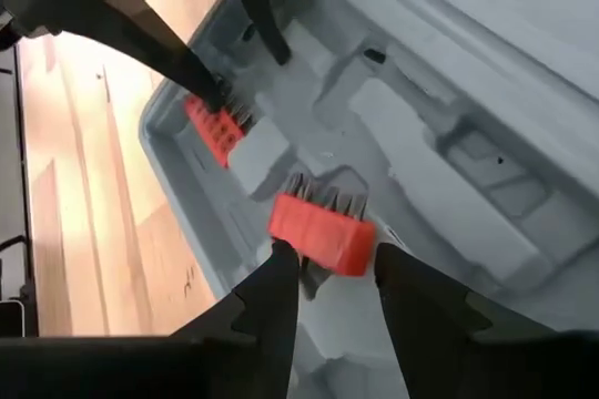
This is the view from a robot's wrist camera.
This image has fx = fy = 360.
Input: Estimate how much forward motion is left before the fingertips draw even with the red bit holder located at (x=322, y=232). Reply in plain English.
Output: Roughly 0.020 m ahead of the tips.
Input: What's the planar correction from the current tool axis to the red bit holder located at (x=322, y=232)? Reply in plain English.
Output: Needs 0.006 m to the left and 0.000 m up to point at the red bit holder located at (x=322, y=232).
